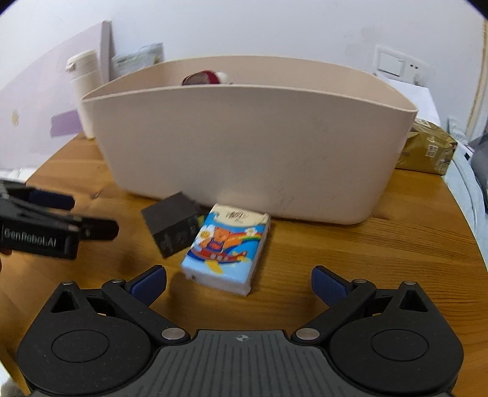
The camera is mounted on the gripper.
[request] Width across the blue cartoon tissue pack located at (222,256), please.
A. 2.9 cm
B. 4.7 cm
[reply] B
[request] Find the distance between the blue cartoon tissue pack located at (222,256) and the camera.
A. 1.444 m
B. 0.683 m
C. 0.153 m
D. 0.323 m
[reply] C
